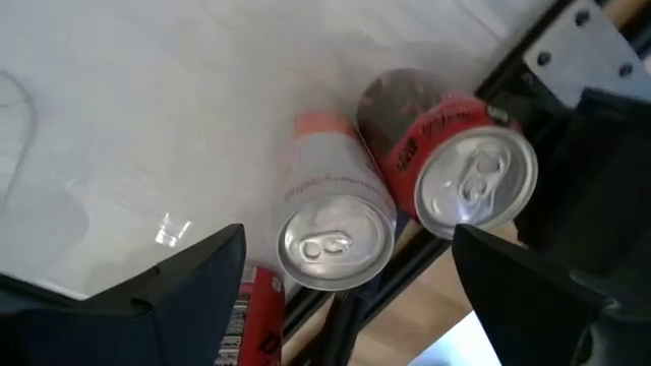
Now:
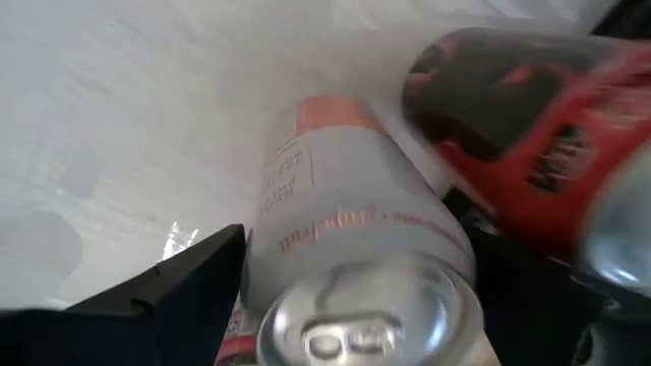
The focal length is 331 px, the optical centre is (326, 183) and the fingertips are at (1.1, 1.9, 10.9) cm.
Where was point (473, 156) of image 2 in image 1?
[379, 151]
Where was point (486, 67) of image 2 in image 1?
[399, 97]
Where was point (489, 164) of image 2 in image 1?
[384, 156]
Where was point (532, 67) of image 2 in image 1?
[410, 104]
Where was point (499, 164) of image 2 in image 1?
[388, 156]
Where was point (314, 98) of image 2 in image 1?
[306, 113]
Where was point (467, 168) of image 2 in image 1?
[376, 157]
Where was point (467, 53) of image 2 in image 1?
[392, 88]
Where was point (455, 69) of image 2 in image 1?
[383, 98]
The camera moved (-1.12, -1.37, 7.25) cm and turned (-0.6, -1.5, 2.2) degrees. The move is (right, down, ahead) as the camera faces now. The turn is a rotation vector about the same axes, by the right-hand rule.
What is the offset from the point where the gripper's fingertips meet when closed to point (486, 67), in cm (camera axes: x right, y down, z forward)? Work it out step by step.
In image 1: (399, 97)
Lens distortion: small
Without the rotation = (399, 97) rotated by (0.6, 1.5, -2.2) degrees = (405, 90)
Shift in x = 405 - 486 = -81 px
Pixels from centre = 405 - 326 = 79 px
Depth = (focal length × move right - pixels from centre × move ahead) / shift = (331 × (-1.12) - 79 × 7.25) / (-81) = (-370.72 - 572.75) / (-81) = -943.47 / (-81) = 11.6 cm
Right of the camera = (x - centre x) × depth / focal length = (486 - 326) × 11.6 / 331 = 5.6 cm
Down from the camera = (y - centre y) × depth / focal length = (67 - 183) × 11.6 / 331 = -4.1 cm
Offset = (right, down, depth) - fingertips = (5.6, -4.1, 11.6) - (1.1, 1.9, 10.9) = (4.5, -6.0, 0.7) cm
Would the fingertips close on that exact spot? no
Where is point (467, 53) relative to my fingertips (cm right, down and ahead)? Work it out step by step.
In image 1: (392, 88)
Lens distortion: small
Without the rotation = (392, 88) rotated by (0.6, 1.5, -2.2) degrees = (397, 81)
Shift in x = 397 - 467 = -70 px
Pixels from centre = 397 - 326 = 71 px
Depth = (focal length × move right - pixels from centre × move ahead) / shift = (331 × (-1.12) - 71 × 7.25) / (-70) = (-370.72 - 514.75) / (-70) = -885.47 / (-70) = 12.6 cm
Right of the camera = (x - centre x) × depth / focal length = (467 - 326) × 12.6 / 331 = 5.4 cm
Down from the camera = (y - centre y) × depth / focal length = (53 - 183) × 12.6 / 331 = -4.9 cm
Offset = (right, down, depth) - fingertips = (5.4, -4.9, 12.6) - (1.1, 1.9, 10.9) = (4.3, -6.8, 1.7) cm
Would the fingertips close on that exact spot? no
